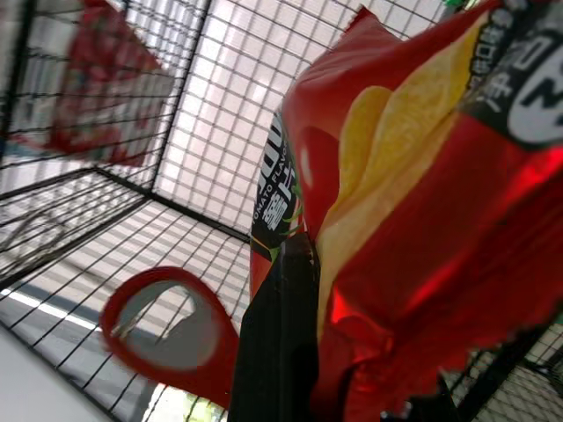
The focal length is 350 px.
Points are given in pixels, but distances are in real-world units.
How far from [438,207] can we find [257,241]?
8.1 centimetres

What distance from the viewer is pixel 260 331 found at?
68 millimetres

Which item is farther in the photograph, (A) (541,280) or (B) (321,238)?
(B) (321,238)

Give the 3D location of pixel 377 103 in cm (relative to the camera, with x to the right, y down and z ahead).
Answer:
(2.1, -2.4, 7.5)

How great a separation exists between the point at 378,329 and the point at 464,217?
0.024 m

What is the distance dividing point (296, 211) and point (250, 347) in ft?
0.173

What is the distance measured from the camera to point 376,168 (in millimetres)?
71

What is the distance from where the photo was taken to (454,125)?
0.056m

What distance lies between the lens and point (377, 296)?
0.061m

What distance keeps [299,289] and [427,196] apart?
30 millimetres

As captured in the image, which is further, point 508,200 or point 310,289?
point 310,289

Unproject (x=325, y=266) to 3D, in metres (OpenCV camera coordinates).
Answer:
(0.009, 0.011, 0.070)

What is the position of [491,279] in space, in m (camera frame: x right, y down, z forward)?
(0.032, 0.010, 0.053)

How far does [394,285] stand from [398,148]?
0.027 meters

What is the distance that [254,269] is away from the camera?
0.128 m

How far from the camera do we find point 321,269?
0.235 ft

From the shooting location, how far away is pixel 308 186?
0.092m

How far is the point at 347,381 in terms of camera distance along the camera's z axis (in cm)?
6.2

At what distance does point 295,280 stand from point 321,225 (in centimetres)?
1.7

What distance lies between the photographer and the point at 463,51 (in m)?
0.063
